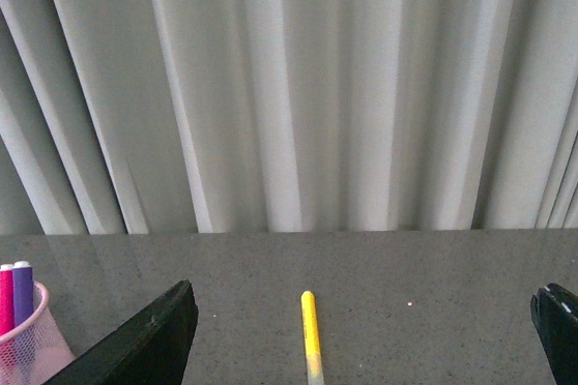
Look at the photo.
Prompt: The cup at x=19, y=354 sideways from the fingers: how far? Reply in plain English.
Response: 27.4 cm to the left to line up with the cup at x=19, y=354.

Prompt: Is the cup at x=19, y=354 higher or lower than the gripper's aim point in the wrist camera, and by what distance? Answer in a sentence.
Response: Shift 22.2 cm down to line up.

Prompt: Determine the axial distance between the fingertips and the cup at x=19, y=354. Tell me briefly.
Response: About 16.4 cm along the axis.

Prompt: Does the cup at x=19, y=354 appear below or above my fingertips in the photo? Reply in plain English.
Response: The cup at x=19, y=354 appears below the fingertips in the photo.

